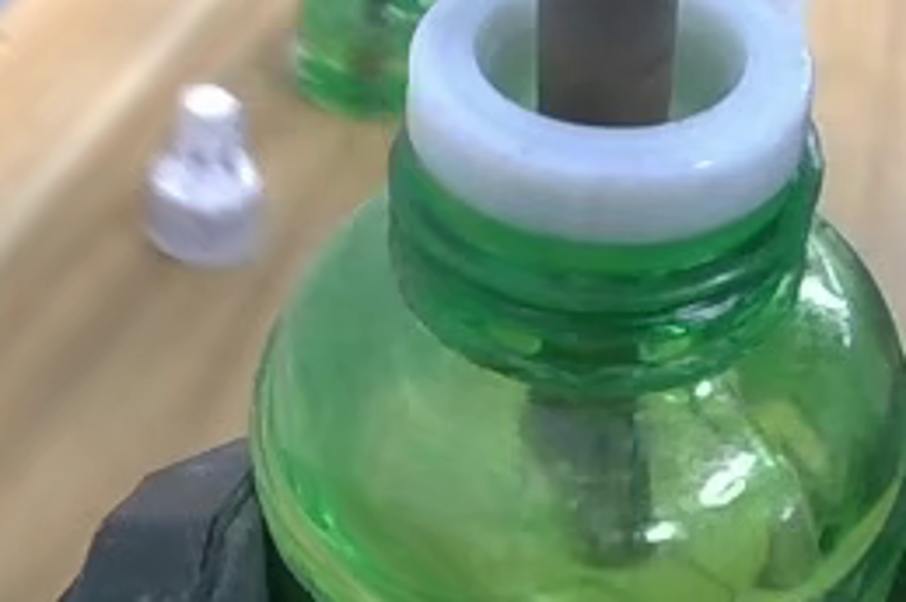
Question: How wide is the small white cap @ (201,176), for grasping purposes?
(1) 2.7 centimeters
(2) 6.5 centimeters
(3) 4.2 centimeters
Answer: 1

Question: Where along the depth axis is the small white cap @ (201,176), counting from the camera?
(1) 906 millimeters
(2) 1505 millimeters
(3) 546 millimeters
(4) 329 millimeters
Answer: 4

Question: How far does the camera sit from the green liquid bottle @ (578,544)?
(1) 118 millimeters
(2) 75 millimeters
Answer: 2

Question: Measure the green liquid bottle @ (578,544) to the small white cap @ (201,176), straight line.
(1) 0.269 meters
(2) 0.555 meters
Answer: 1

